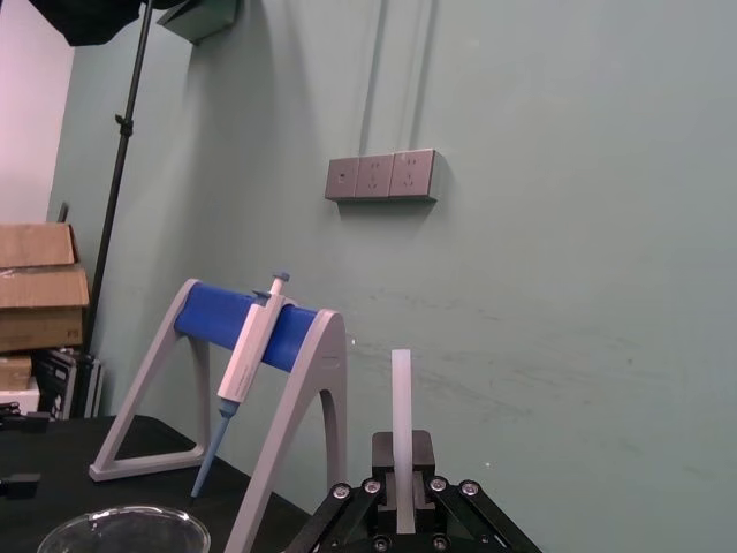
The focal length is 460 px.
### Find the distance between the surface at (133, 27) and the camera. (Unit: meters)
1.930

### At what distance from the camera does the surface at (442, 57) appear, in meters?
0.872

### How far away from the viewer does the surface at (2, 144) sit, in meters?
2.236

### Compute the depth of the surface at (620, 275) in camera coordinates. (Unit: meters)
0.636

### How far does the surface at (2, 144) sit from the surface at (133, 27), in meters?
0.958

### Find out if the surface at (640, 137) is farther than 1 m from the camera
No

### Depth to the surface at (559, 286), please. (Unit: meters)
0.688

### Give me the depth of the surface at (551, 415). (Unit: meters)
0.671

